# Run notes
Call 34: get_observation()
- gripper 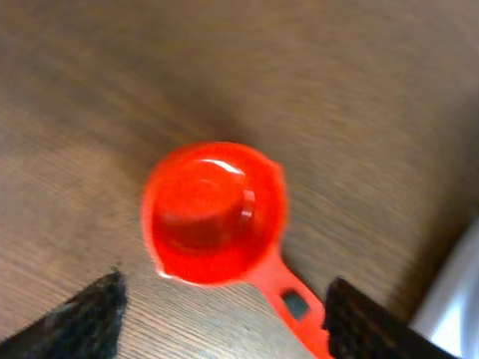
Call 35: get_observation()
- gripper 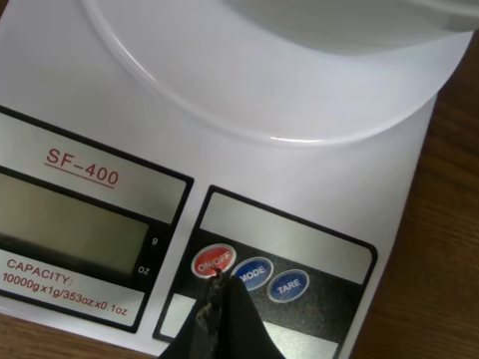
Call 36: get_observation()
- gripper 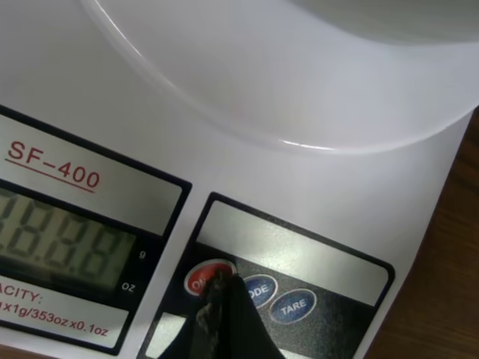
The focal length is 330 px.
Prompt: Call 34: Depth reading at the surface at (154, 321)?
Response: ~15.0cm

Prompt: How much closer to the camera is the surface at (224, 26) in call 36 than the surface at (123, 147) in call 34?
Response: 6.8cm

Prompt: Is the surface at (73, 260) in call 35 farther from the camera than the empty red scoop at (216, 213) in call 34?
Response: no

